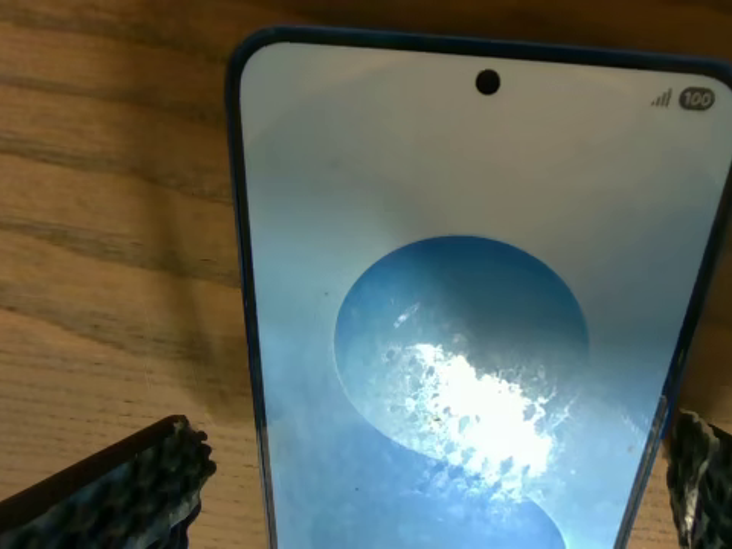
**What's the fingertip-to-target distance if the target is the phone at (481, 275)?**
38 millimeters in a straight line.

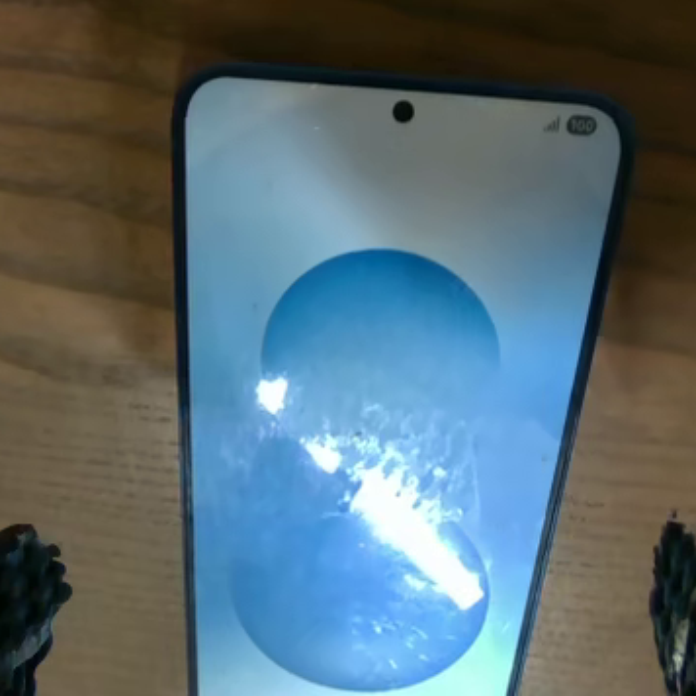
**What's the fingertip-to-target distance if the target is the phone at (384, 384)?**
35 millimeters in a straight line.

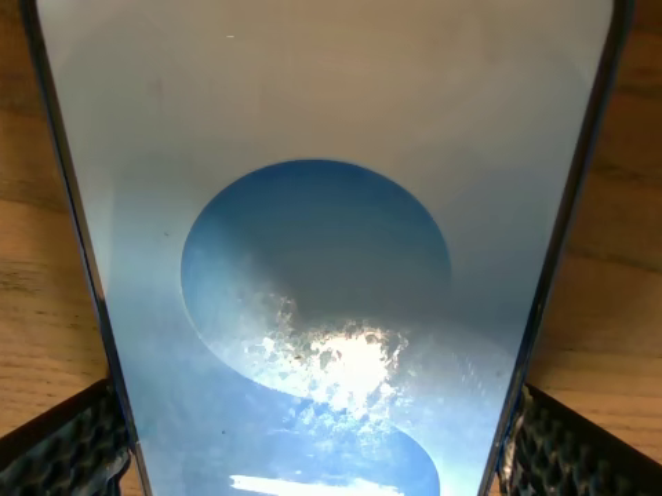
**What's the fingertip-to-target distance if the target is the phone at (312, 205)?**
49 millimeters in a straight line.

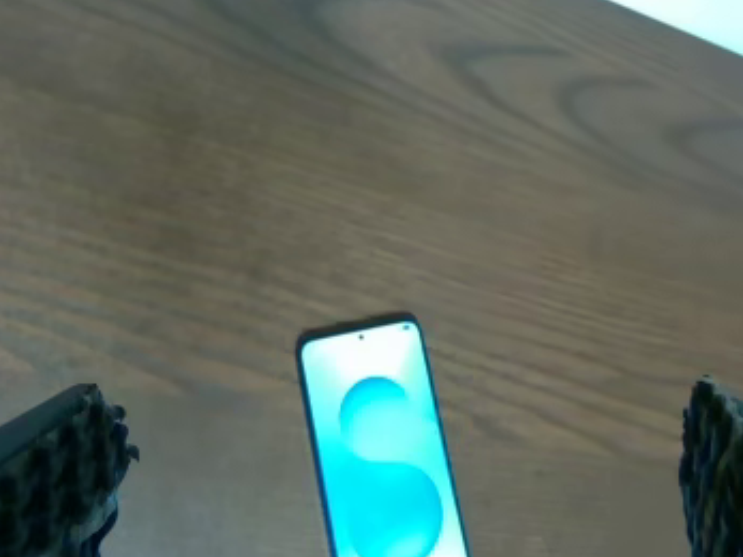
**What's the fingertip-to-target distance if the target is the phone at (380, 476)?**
308 millimeters in a straight line.

